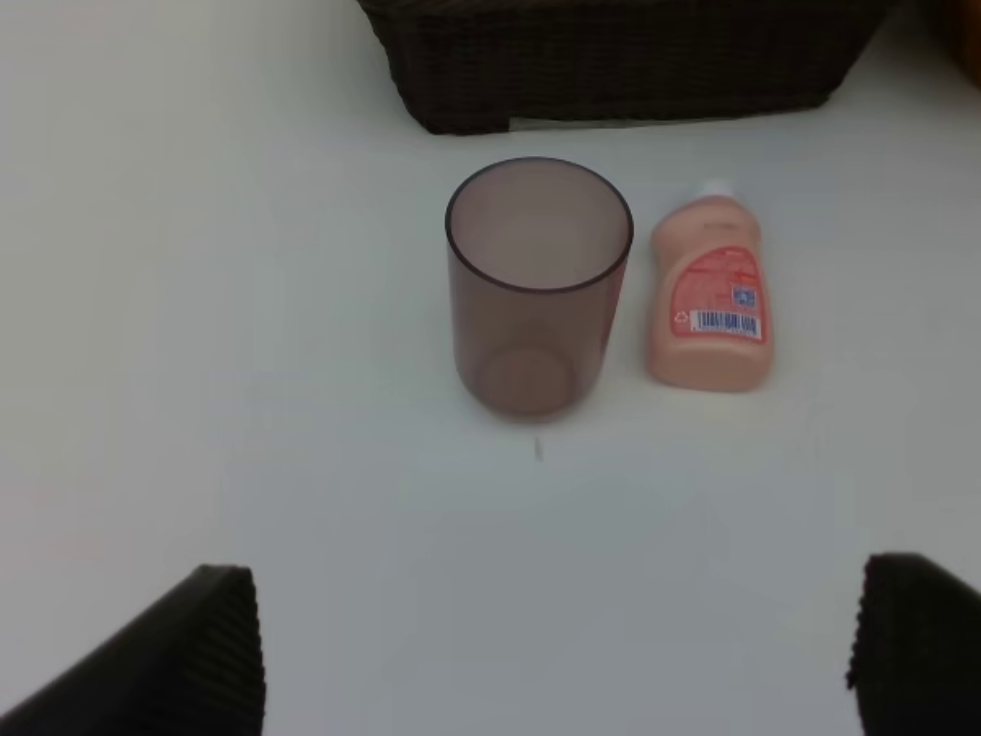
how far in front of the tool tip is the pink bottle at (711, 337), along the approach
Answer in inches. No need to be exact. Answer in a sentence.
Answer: In the gripper's forward direction, the gap from the tips to the pink bottle at (711, 337) measures 11 in.
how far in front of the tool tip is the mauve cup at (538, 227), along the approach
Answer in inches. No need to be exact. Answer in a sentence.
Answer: In the gripper's forward direction, the gap from the tips to the mauve cup at (538, 227) measures 10 in.
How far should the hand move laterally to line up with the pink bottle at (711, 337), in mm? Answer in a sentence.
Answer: For the fingers to line up with the pink bottle at (711, 337), the hand should shift 75 mm to the right.
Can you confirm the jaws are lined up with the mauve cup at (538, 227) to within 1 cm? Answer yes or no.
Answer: no
